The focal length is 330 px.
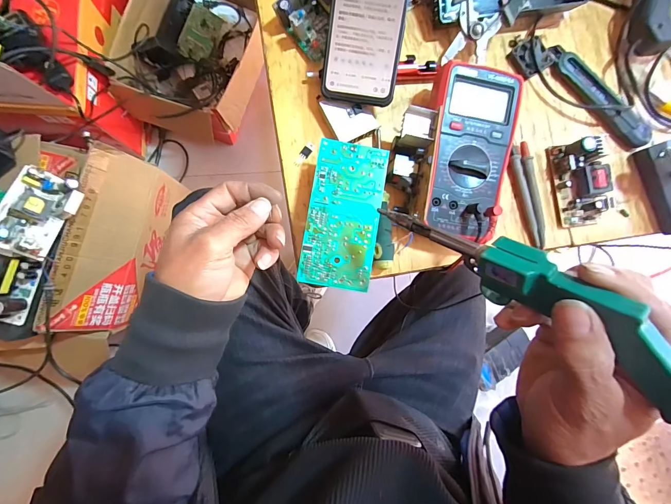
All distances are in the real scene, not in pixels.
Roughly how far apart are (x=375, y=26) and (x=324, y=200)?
0.18m

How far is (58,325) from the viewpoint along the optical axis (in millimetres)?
528

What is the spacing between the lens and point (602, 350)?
0.18 metres

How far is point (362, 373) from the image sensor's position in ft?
1.62

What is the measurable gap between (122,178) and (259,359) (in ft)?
1.30

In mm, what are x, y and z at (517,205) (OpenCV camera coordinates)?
(218, -56, 399)

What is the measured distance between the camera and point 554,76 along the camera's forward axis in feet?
1.35

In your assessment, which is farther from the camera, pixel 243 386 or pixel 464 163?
pixel 243 386

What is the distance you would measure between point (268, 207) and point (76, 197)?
38.2 cm

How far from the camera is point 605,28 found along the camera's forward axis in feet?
1.37

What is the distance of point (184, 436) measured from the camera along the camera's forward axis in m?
0.25

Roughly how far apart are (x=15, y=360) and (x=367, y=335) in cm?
68.4

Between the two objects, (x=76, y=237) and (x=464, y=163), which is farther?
(x=76, y=237)

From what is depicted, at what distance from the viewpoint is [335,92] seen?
14.13 inches

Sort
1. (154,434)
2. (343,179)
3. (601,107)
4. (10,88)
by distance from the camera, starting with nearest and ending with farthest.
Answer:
1. (154,434)
2. (343,179)
3. (601,107)
4. (10,88)

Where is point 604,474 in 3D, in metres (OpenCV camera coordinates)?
(0.180, 0.149, 0.223)

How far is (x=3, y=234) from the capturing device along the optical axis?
16.96 inches

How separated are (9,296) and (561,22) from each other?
839 millimetres

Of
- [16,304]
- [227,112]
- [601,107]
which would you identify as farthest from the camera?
[227,112]

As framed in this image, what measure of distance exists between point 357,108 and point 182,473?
0.38m

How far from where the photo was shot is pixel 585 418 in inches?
7.43

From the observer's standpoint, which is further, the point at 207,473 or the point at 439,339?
the point at 439,339

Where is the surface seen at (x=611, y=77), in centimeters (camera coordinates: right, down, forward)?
(34.4, -21.7, 41.4)
